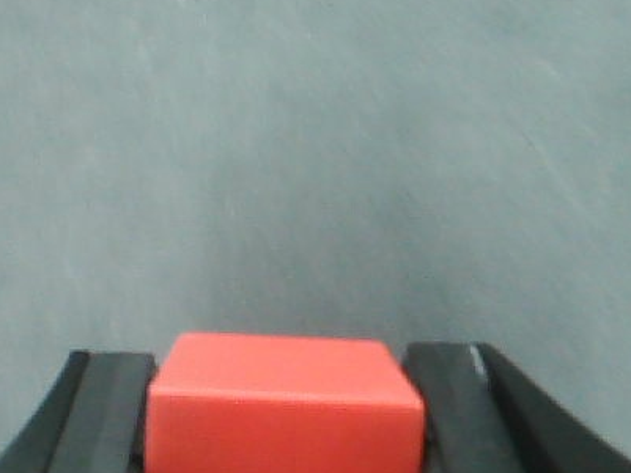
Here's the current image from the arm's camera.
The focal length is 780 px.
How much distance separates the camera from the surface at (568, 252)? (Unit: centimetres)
32.3 cm

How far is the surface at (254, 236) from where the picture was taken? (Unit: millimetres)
311 mm

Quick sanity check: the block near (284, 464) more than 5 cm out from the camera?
yes

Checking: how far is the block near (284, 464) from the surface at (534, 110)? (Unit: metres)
0.278 m

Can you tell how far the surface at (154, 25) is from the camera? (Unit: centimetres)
33.9 cm

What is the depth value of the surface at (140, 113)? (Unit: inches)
12.8 in

